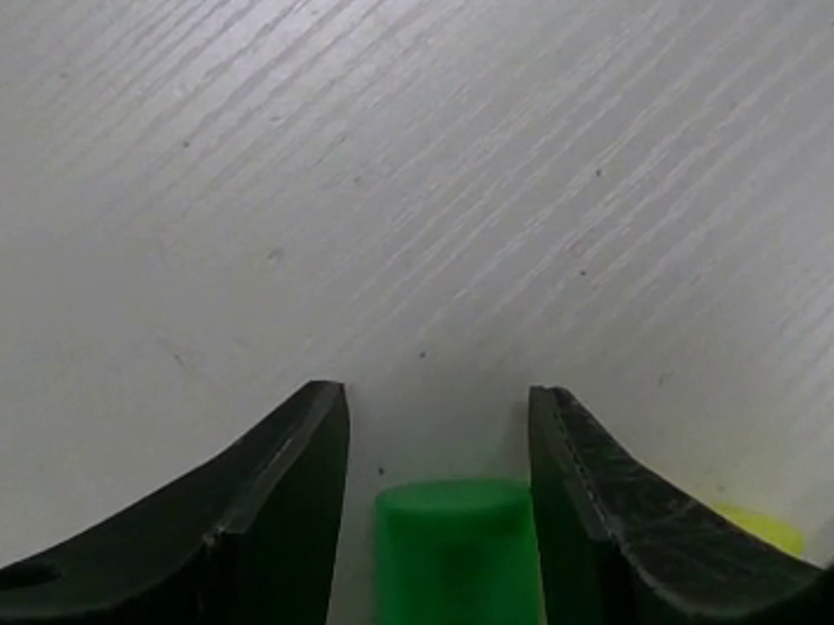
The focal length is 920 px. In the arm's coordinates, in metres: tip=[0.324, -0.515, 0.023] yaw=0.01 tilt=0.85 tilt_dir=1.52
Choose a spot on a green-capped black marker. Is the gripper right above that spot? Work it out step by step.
Green-capped black marker: pixel (459, 588)
Spot straight below the gripper: (432, 399)
Error right in the image ≈ 0.004 m
Error up in the image ≈ -0.025 m
Image right, in the arm's axes = (cos(yaw), sin(yaw)) = (cos(0.01), sin(0.01)) = (1.000, 0.010)
Image up, in the arm's axes = (-sin(yaw), cos(yaw)) = (-0.010, 1.000)
Move = error right × image right + error up × image up = 0.004 × (1.000, 0.010) + (-0.025) × (-0.010, 1.000) = (0.004, -0.025) m
New position = tip + move = (0.324, -0.515) + (0.004, -0.025) = (0.328, -0.540) m
Length of the move = √(0.004² + (-0.025)²) = 0.025 m
Lined up (within 0.02 m)? 0.025 ≥ 0.02, so no
